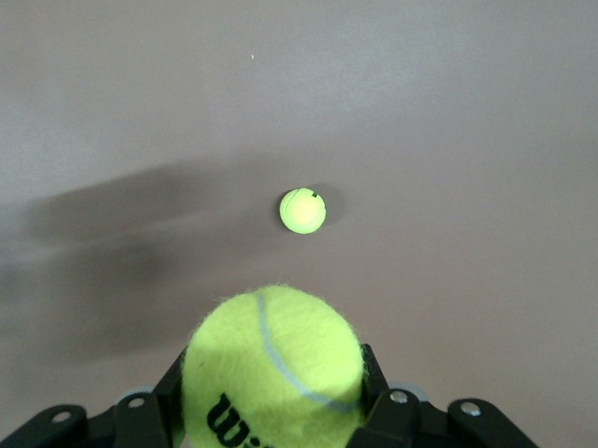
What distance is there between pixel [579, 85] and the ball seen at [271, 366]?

About 65.6 cm, straight-line.

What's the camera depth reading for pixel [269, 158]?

56.3 cm from the camera.

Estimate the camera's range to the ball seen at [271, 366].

Roughly 10.8 cm from the viewpoint.

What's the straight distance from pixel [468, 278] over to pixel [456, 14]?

Close to 40.8 cm.

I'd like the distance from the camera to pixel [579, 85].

The depth is 54.1 cm.

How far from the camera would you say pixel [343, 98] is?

54.2 cm, roughly.

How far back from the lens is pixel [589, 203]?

59.1 cm from the camera.

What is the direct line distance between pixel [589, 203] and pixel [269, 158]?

Best guess: 52.2 cm.

